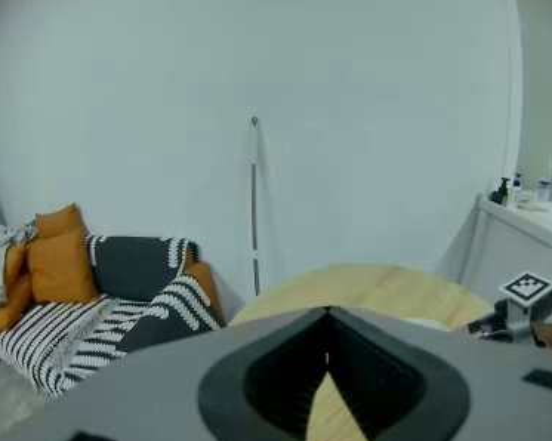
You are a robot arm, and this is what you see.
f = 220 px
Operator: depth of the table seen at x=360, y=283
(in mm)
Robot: ~535 mm
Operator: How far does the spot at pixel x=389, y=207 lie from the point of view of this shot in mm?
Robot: ~842 mm
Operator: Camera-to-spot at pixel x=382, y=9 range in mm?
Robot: ~557 mm
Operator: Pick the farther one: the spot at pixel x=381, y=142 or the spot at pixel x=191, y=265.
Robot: the spot at pixel x=191, y=265
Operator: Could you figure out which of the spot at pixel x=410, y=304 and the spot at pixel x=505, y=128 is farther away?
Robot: the spot at pixel x=505, y=128
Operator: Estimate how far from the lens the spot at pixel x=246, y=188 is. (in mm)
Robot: ~911 mm
